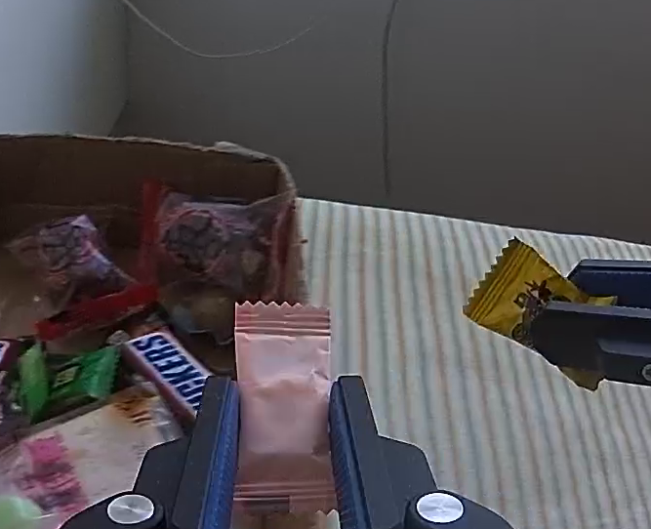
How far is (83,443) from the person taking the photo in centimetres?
17.5

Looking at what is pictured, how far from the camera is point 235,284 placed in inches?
9.88

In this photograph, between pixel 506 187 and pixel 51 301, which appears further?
pixel 506 187

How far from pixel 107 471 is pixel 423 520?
124mm

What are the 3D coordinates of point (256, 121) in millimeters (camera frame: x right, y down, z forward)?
(-80, -166, 680)

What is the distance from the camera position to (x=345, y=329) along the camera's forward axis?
287 millimetres

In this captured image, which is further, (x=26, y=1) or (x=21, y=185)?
(x=26, y=1)

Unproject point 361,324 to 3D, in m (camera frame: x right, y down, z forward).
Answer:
(0.018, 0.029, 0.291)

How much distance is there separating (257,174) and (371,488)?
206 millimetres

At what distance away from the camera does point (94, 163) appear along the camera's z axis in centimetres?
27.1

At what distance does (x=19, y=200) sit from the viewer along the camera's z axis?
0.915 feet

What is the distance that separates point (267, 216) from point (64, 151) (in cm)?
10.6

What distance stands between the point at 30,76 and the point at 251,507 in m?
0.363

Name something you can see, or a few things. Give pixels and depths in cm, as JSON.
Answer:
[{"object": "pink sachet", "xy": [283, 393], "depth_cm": 12.4}, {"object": "striped tablecloth", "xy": [538, 468], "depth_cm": 24.3}, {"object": "yellow candy", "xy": [513, 293], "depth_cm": 16.7}]

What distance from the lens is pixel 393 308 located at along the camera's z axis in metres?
0.303

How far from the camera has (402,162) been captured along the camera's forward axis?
71.6 centimetres

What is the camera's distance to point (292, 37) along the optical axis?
0.615 m

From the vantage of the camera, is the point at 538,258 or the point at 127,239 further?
the point at 127,239
